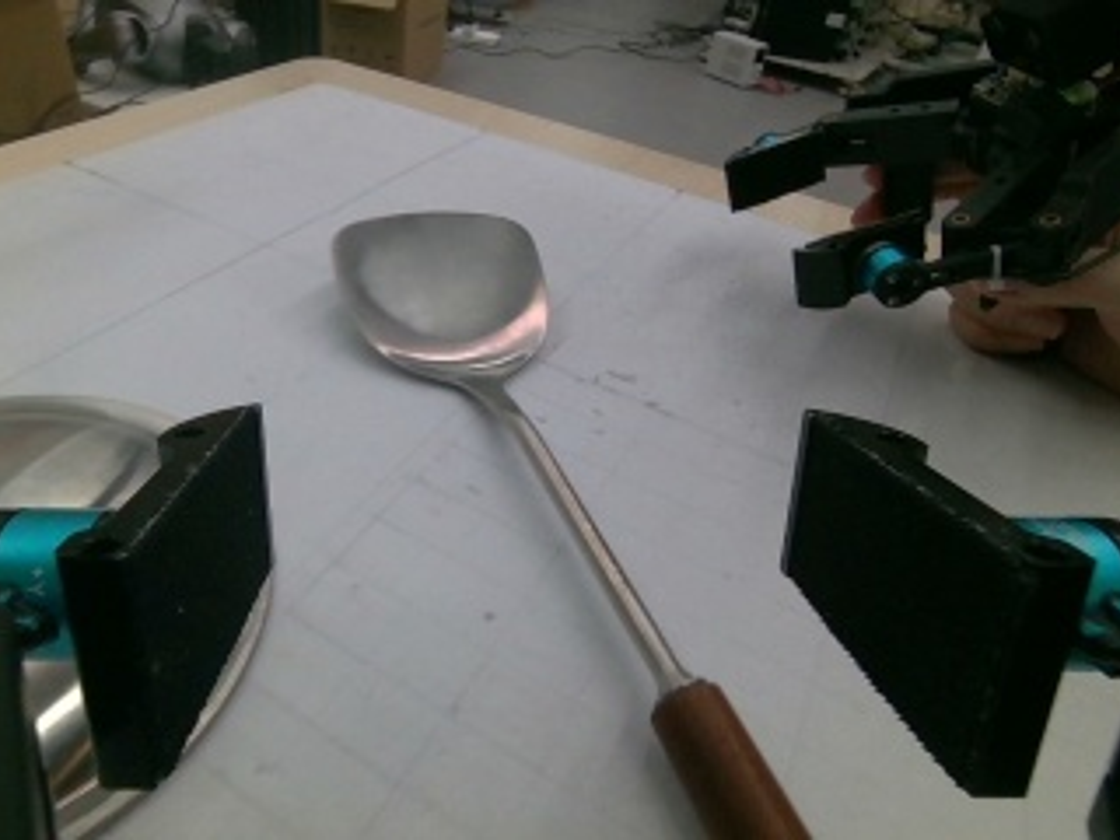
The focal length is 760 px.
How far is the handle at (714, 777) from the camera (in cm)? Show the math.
Real size ≈ 1.6 cm
Edges: (688, 793), (757, 752)
Size in pixels = √((757 − 688)² + (793 − 752)²) = 80 px
Depth = focal length × real size / size in pixels = 760 × 1.6 / 80 = 15.2 cm
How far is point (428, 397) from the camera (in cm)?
26.1
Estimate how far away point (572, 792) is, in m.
0.162
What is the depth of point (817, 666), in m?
0.193
